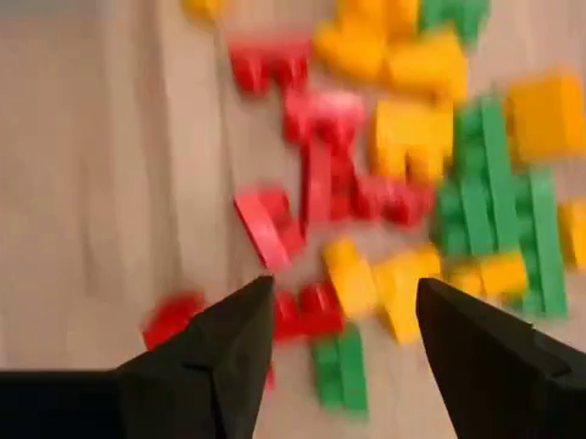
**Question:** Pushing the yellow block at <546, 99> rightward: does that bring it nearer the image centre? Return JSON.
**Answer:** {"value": "no"}

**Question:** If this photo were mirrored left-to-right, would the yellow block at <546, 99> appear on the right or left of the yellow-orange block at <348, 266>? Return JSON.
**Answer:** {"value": "left"}

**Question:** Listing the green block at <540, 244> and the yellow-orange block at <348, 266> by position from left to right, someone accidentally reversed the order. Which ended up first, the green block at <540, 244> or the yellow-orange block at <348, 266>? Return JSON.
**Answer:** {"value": "the green block"}

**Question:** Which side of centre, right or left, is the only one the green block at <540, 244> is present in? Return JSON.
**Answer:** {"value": "right"}

